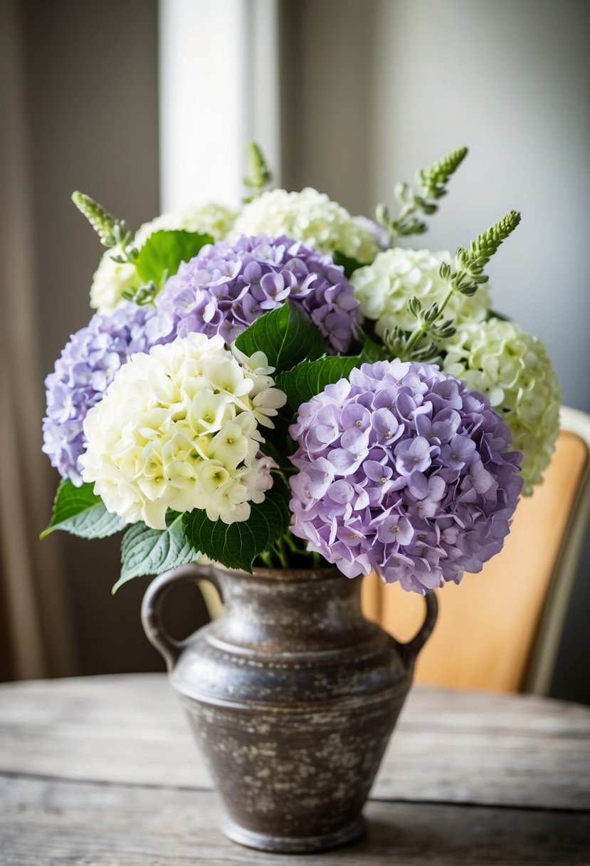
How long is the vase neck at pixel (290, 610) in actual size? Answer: 100 millimeters
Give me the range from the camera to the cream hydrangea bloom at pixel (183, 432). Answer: 843 millimeters
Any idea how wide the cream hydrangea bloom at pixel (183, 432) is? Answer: 129 millimeters
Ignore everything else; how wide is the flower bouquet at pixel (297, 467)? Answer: 327 millimeters
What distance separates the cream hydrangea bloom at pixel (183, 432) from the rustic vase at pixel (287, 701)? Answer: 237 millimeters
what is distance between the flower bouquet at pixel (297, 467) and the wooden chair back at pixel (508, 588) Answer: 648 millimeters
